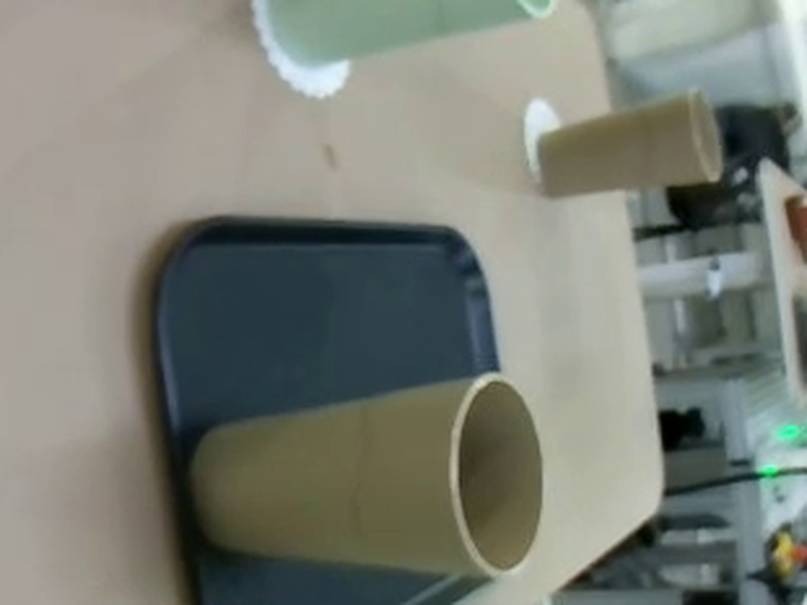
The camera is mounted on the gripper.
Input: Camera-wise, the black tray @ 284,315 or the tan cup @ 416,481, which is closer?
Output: The tan cup
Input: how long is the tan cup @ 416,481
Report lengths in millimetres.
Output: Around 163 mm
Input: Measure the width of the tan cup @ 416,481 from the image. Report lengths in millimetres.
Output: Around 72 mm
